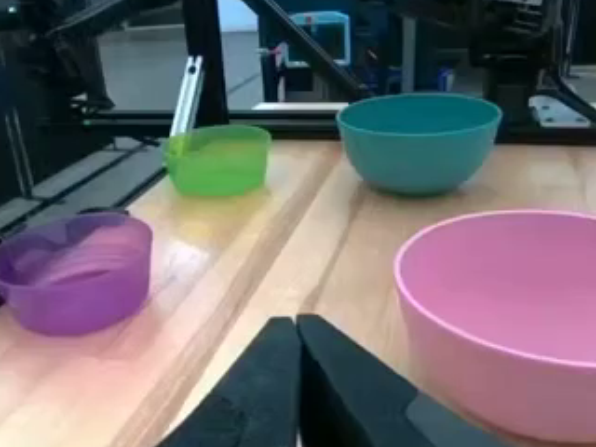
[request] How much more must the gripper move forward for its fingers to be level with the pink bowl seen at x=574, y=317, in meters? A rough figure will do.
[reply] About 0.21 m.
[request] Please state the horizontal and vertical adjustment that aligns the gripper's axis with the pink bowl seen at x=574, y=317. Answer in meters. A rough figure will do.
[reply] Shift 0.18 m to the right and 0.11 m down.
